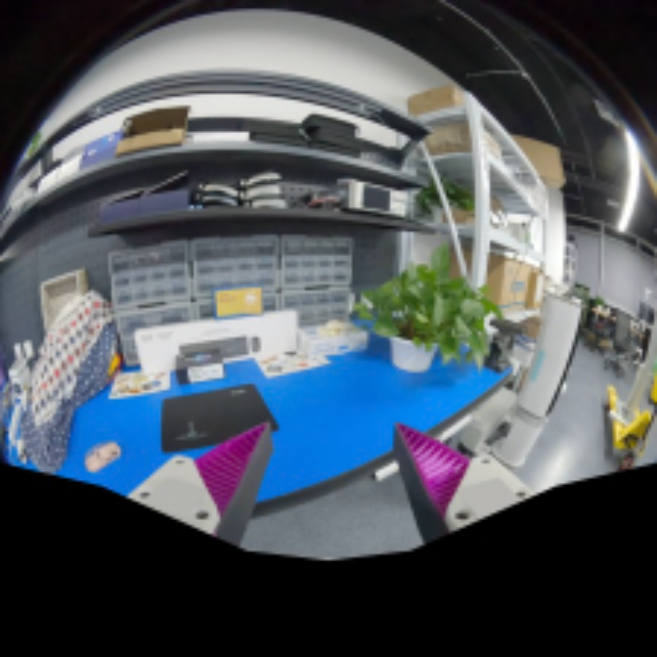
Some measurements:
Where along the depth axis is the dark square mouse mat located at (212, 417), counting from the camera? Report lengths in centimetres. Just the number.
52.1

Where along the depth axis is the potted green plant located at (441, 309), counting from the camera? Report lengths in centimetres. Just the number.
59.4

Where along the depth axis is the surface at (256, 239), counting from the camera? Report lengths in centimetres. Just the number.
76.4

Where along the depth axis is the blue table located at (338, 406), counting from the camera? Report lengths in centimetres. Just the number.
59.6

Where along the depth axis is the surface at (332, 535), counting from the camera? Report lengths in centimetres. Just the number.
92.5

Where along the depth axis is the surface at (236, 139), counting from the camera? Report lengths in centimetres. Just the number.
61.3

